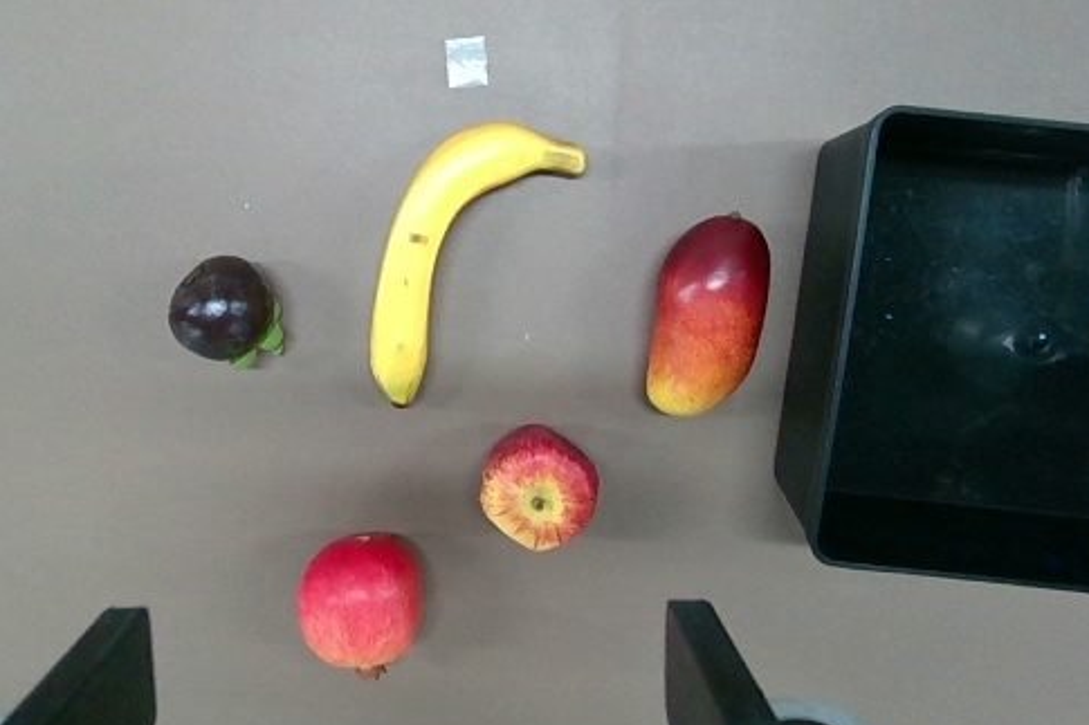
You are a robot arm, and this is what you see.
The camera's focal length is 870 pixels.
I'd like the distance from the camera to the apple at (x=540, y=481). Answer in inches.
Close to 19.5 in.

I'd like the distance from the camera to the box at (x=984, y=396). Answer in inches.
Close to 21.2 in.

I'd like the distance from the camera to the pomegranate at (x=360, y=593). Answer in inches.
Close to 19.9 in.

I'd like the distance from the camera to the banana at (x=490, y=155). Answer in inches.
Close to 19.7 in.

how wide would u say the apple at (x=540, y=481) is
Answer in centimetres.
Best guess: 6.9 cm.

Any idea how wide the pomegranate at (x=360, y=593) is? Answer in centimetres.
I'd estimate 7.4 cm.

